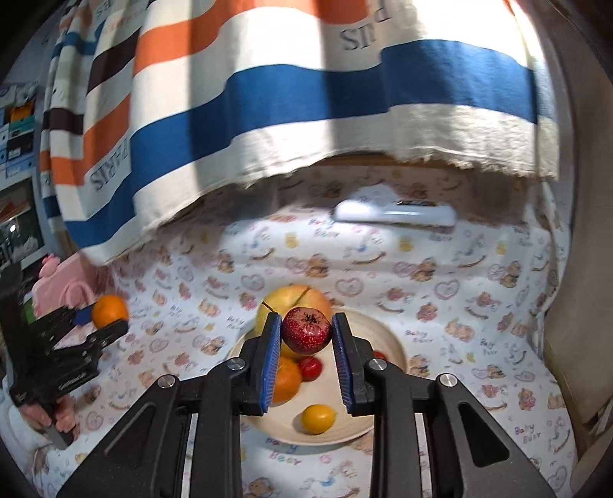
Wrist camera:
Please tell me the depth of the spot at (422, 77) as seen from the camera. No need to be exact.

~0.14 metres

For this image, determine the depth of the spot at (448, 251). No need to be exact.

~0.24 metres

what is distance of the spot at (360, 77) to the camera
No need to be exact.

~0.22 metres

